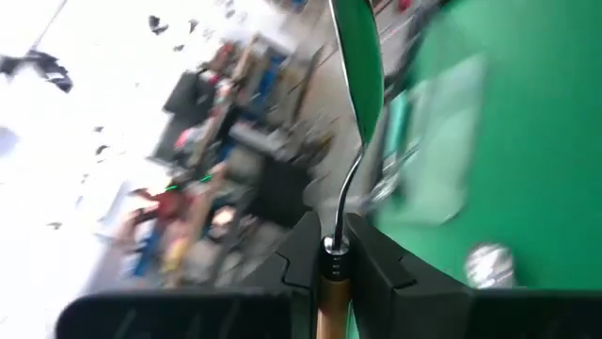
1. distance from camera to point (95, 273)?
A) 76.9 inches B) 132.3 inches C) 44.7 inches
B
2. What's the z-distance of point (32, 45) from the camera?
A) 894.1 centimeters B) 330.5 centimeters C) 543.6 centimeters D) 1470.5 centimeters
B
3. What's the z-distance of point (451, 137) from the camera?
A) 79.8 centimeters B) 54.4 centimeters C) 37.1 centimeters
C
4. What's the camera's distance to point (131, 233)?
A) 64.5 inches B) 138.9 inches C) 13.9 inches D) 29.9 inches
B
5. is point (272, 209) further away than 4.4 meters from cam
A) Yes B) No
B
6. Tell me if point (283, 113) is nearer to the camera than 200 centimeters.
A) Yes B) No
B
